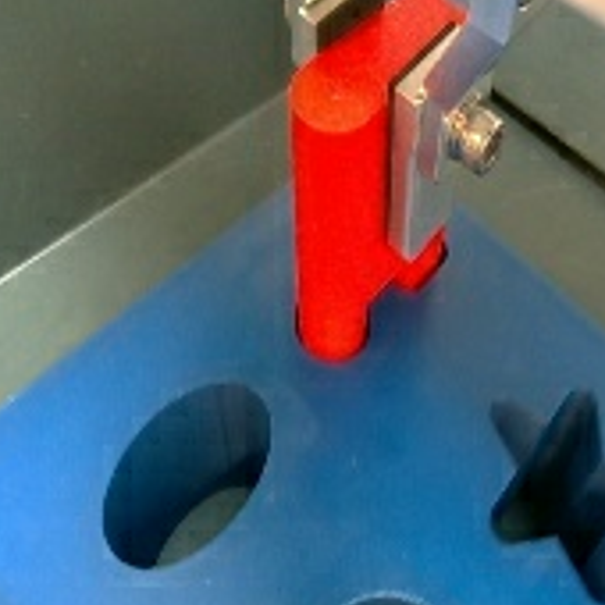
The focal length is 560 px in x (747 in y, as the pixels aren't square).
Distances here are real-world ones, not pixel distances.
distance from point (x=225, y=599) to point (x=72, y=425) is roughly 2.2 inches
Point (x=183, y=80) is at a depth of 10.4 inches.
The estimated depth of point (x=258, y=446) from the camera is 6.6 inches.
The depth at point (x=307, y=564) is 5.1 inches.
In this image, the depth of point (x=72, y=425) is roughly 5.9 inches.
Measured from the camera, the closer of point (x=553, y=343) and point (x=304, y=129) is point (x=304, y=129).
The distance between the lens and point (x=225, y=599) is 4.8 inches.
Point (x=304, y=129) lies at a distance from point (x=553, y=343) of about 3.8 inches.
